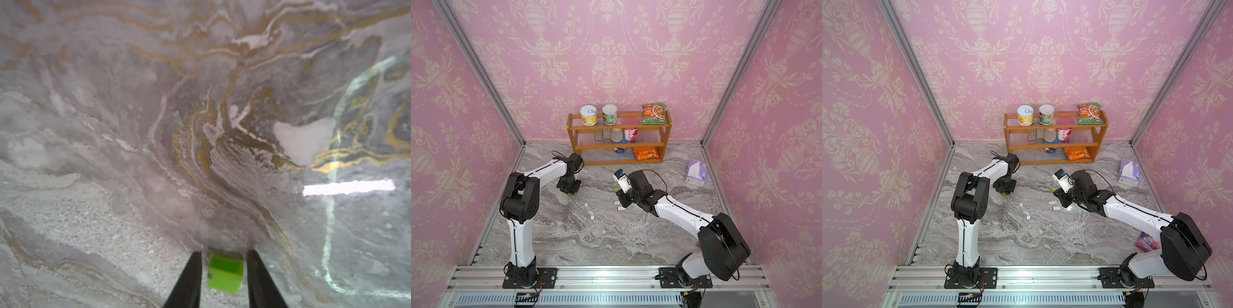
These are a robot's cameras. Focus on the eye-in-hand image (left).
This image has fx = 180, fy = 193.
For the arm to point straight at the green cover at x=225, y=273, its up/down shift in the gripper's own frame is 0.005m down.
The distance between the lens and the green cover at x=225, y=273 is 0.094m.
